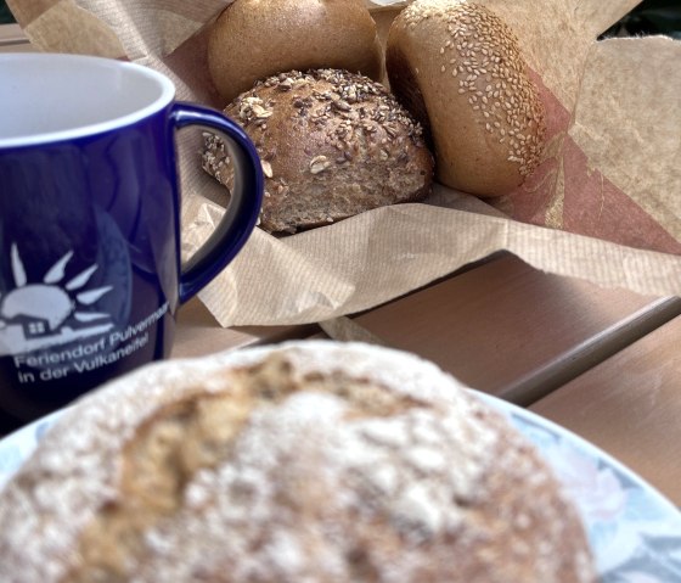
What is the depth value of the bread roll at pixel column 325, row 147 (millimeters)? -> 478 mm
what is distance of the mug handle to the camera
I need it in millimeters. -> 399 mm
